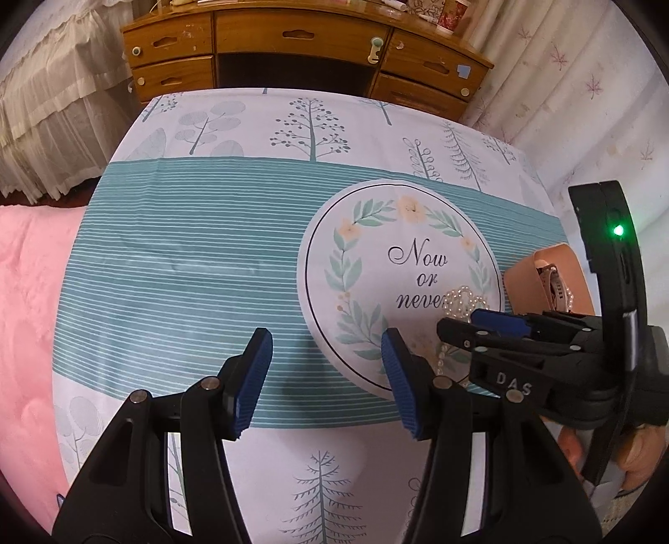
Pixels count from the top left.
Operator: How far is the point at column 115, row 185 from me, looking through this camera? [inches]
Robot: 7.6 in.
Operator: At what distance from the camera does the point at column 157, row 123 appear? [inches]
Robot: 9.2 in.
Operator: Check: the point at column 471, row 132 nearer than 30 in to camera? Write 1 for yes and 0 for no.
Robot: 1
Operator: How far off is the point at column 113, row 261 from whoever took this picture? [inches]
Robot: 6.5 in.
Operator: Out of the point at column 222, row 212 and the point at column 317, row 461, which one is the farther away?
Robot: The point at column 222, row 212.
